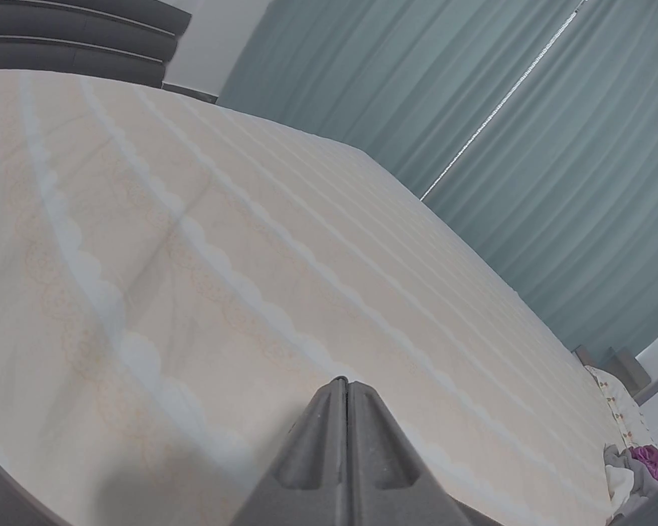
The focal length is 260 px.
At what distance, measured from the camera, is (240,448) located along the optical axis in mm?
94

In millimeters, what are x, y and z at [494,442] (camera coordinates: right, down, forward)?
(145, 163, 179)

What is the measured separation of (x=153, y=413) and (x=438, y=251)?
0.563 m

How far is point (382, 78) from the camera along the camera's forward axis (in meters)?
1.196

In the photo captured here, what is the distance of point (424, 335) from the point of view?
24.6 centimetres

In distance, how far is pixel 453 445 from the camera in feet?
0.509

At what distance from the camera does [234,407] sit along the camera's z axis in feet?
0.348

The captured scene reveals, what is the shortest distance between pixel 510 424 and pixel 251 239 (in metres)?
0.315

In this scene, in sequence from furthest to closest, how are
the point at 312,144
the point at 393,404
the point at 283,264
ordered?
the point at 312,144 → the point at 283,264 → the point at 393,404

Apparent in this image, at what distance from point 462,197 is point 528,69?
0.757 meters

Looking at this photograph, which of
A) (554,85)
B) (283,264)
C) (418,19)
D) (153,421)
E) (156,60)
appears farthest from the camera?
(156,60)

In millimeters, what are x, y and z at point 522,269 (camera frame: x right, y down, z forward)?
(1015, 38, 1156)

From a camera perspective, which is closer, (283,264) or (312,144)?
(283,264)

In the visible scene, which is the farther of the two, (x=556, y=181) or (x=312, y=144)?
(x=556, y=181)

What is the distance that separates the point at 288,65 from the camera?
4.636 feet

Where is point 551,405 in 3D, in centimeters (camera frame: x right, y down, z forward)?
(36.4, 24.3, 31.0)

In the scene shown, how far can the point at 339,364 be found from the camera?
0.525ft

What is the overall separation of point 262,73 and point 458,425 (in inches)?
80.10

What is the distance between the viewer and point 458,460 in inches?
5.74

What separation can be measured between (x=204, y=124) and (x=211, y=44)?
1731 mm

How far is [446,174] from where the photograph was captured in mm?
1200

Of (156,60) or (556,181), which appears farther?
(156,60)

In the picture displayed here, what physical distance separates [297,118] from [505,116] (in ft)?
3.868
